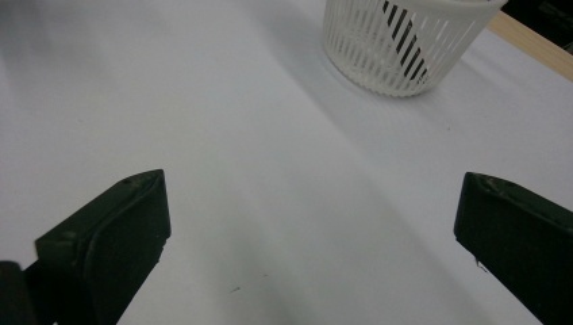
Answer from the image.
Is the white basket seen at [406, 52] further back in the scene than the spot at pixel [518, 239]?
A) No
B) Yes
B
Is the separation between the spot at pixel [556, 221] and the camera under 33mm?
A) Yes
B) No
B
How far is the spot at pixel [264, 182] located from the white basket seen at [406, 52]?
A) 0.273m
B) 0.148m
B
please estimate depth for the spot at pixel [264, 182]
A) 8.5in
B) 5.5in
A
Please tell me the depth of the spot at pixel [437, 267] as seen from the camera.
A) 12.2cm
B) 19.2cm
B
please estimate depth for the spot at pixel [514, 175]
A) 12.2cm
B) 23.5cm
B
